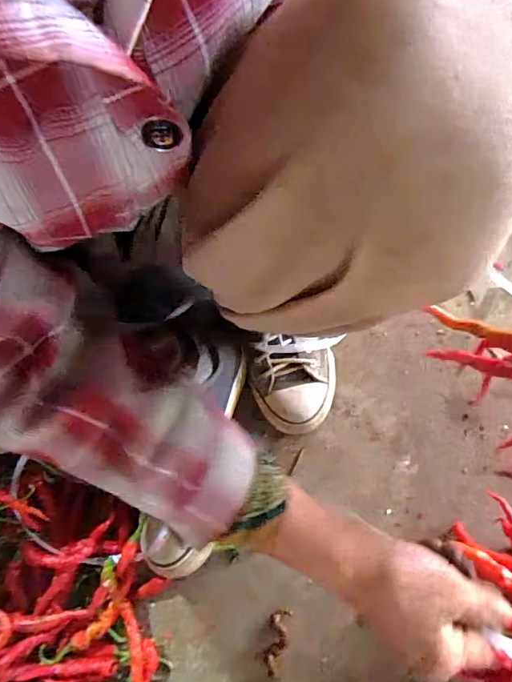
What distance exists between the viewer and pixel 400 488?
46.0cm

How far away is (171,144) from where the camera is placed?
18.0 centimetres

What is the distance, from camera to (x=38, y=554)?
0.412 meters

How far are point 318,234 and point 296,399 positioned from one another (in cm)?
34.4

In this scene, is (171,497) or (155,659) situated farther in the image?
(155,659)

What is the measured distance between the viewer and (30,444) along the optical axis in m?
0.243

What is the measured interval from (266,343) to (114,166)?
29.9cm

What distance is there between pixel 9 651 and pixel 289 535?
0.302 metres

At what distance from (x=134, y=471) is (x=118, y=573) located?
0.223 m

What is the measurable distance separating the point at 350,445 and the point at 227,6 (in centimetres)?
41.1

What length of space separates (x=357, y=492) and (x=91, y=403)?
321 millimetres

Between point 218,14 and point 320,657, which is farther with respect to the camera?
point 320,657

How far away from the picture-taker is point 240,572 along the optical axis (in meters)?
0.443

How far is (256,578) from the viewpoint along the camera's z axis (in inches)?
17.28

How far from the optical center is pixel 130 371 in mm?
265

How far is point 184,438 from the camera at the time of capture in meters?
0.260

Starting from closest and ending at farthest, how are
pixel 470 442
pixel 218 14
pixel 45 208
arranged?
pixel 218 14 < pixel 45 208 < pixel 470 442

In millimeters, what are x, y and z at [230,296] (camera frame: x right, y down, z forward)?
(-12, -20, 210)

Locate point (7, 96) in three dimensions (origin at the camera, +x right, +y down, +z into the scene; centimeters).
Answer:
(-7.5, -7.4, 14.0)

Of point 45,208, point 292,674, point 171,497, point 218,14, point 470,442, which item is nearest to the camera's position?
point 218,14

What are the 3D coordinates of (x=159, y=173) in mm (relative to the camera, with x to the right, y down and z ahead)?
(-41, -72, 197)

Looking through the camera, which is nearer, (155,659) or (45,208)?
(45,208)

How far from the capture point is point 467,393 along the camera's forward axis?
1.619ft
